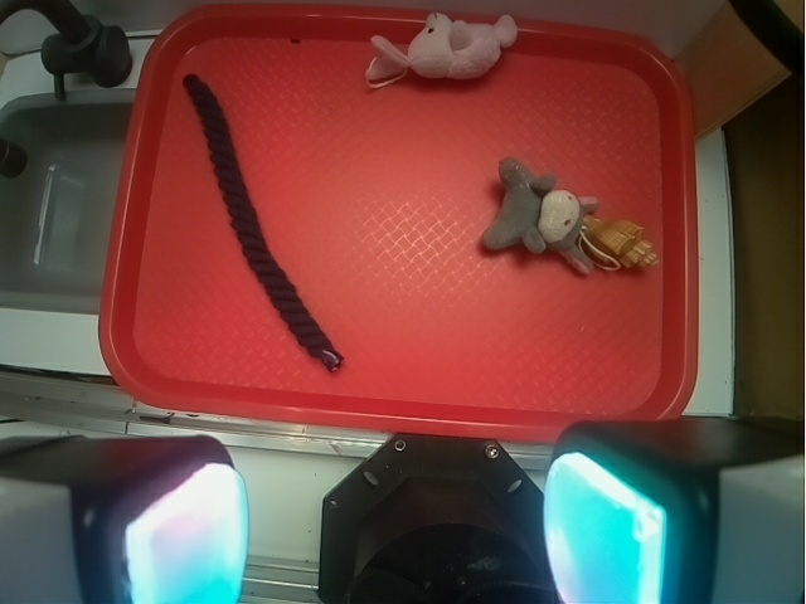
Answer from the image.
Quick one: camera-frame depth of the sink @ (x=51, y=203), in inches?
approx. 12.6 in
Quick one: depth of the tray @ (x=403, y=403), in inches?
approx. 11.2 in
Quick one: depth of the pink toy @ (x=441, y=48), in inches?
approx. 11.0 in
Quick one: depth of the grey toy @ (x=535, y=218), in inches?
approx. 10.7 in
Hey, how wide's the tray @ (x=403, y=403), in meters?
approx. 0.257 m
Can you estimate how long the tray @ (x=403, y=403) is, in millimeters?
approx. 418 mm
